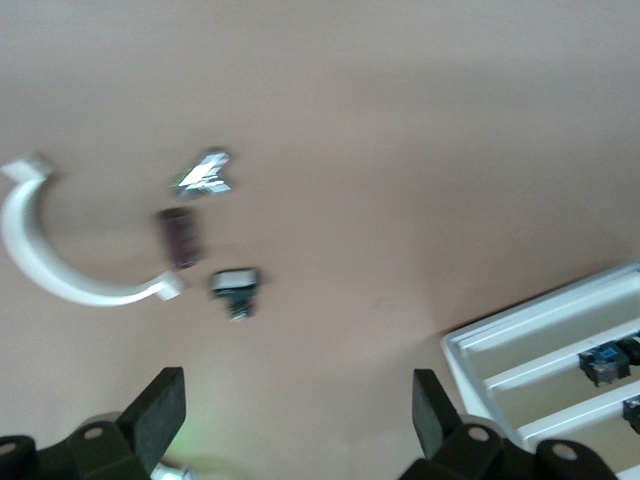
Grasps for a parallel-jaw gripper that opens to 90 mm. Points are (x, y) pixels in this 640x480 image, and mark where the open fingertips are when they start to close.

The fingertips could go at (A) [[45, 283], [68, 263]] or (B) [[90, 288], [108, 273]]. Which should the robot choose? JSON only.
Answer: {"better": "A", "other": "finger_hits_object"}

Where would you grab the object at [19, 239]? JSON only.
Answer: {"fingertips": [[52, 297], [99, 269]]}

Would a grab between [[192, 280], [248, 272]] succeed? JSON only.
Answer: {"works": false, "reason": "misses"}

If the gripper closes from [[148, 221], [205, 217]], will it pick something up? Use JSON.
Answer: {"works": true}

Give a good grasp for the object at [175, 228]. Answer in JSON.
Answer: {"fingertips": [[161, 238], [204, 232]]}

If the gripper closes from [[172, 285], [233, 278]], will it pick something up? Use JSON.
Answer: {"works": false, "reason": "finger_hits_object"}

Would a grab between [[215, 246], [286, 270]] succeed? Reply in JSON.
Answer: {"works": false, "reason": "misses"}

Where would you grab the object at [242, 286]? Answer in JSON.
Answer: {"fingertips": [[202, 288], [272, 282]]}

